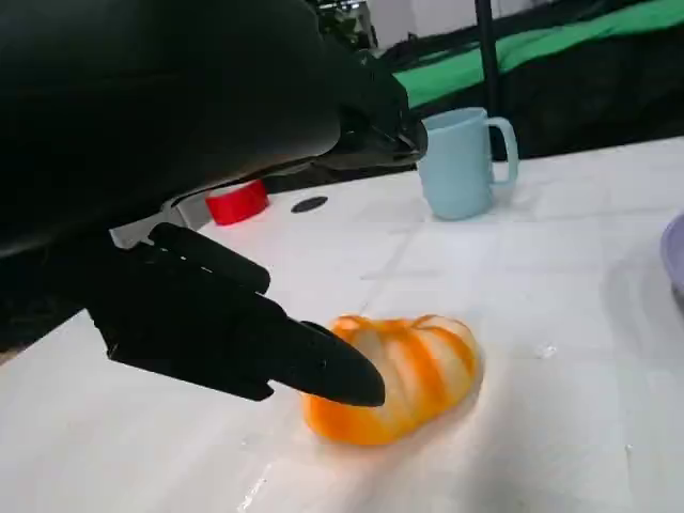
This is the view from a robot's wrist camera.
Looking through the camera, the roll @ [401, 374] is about 20.1 cm away.
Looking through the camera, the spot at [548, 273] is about 31.1 cm away.
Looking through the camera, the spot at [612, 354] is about 22.6 cm away.
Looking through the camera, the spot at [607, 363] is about 22.1 cm away.
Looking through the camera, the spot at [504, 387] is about 23.0 cm away.
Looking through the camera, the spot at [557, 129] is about 62.2 cm away.
